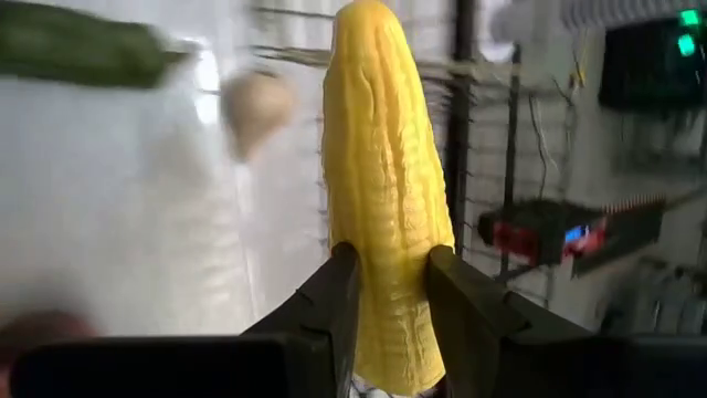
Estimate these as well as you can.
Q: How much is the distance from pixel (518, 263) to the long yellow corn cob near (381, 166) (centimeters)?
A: 227.5 centimeters
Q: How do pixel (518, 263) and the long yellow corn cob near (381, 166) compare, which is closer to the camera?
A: the long yellow corn cob near (381, 166)
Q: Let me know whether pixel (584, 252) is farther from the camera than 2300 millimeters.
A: no
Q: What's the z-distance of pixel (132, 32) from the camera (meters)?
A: 0.216 meters
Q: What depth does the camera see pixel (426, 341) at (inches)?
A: 4.1 inches
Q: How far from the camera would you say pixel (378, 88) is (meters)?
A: 0.096 meters
